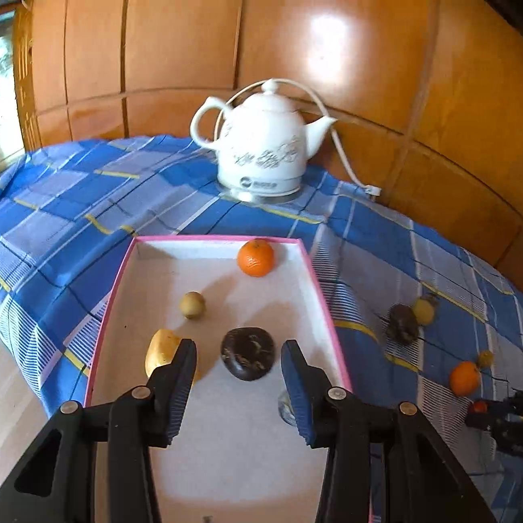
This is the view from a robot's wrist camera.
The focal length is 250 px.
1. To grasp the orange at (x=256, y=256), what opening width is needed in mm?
39 millimetres.
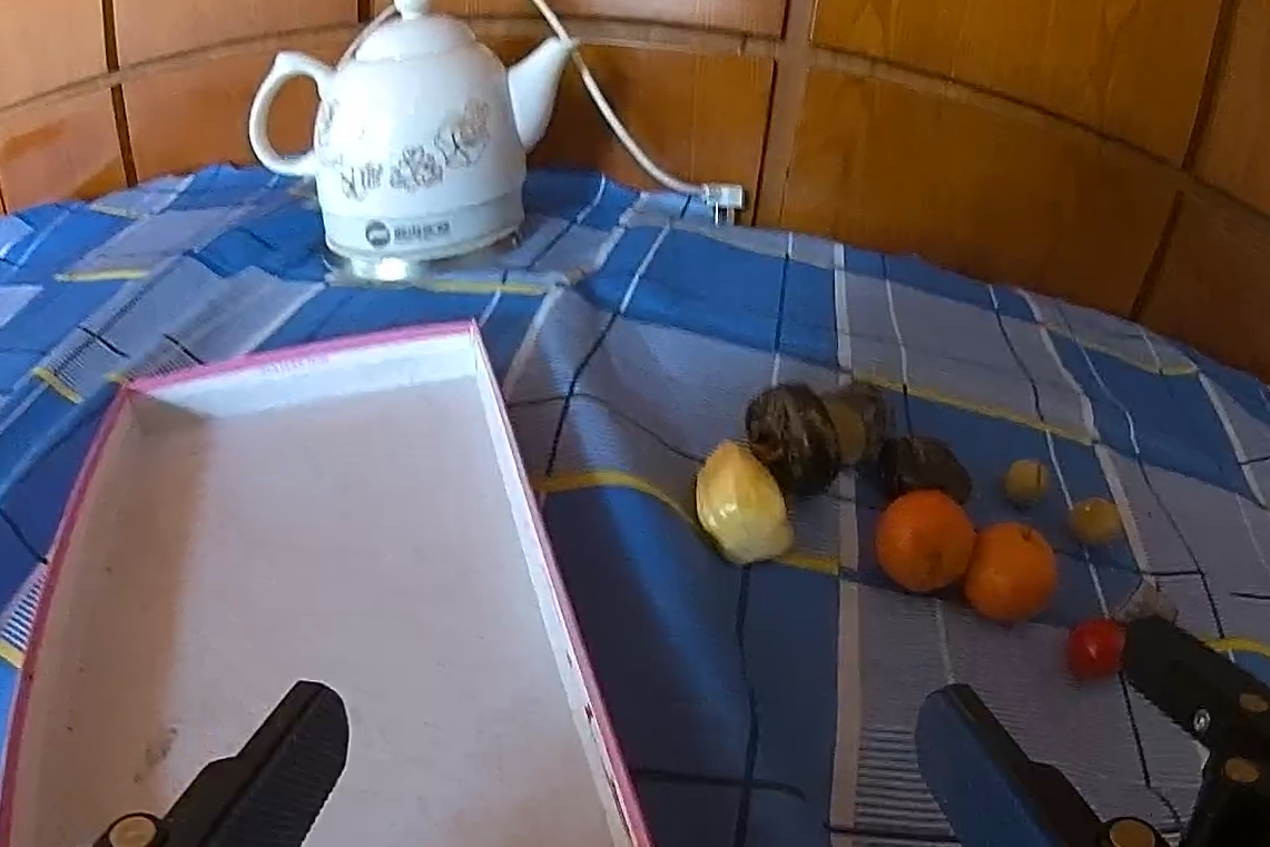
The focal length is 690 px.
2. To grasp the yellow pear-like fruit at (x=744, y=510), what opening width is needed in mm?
33 millimetres.
